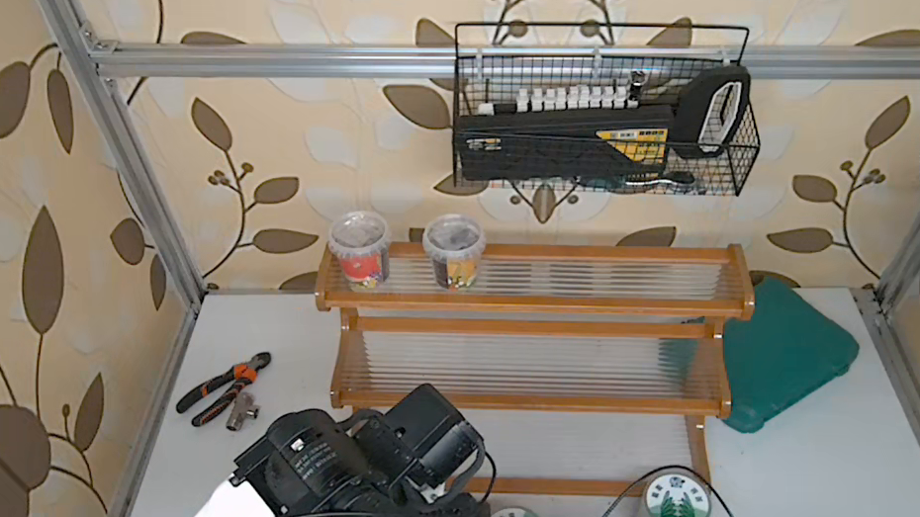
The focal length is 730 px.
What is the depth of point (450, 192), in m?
1.111
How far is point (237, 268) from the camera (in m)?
1.225
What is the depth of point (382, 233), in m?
0.802
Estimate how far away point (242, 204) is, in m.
1.129
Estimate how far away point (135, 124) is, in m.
1.027
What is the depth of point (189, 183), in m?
1.099
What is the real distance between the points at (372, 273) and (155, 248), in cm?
53.4
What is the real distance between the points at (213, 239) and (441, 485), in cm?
84.0
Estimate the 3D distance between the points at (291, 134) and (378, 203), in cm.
16.5
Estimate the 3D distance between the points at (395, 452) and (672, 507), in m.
0.493
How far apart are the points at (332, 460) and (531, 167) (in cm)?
54.0
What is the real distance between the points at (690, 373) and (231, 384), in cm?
69.1
